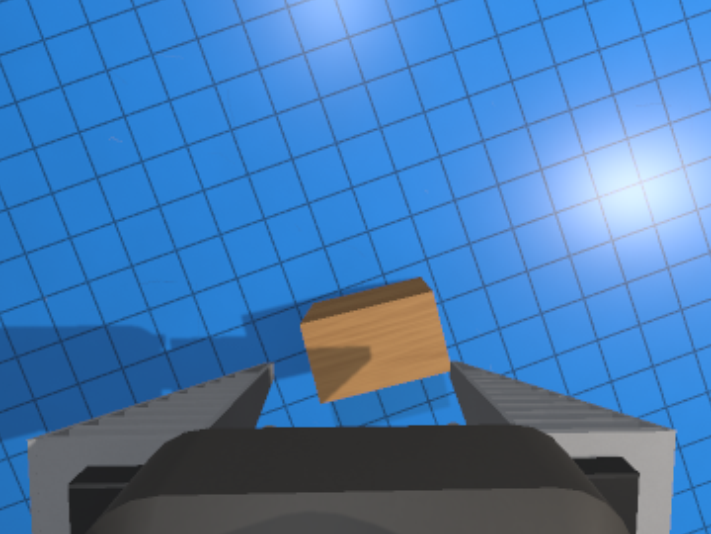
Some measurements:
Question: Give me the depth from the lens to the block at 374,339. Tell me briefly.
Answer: The depth is 0.183 metres.

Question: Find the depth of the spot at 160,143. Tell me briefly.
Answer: Estimated at 0.216 metres.

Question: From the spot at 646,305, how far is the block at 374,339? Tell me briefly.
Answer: I'd say 0.160 metres.

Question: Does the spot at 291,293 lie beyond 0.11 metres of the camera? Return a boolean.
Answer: True

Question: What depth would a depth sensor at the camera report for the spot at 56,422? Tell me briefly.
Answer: That's 0.239 metres.

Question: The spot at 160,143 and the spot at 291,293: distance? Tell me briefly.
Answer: My estimate is 0.107 metres.

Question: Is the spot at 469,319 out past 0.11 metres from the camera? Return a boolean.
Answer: True

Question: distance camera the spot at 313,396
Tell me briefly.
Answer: Its depth is about 0.232 metres.

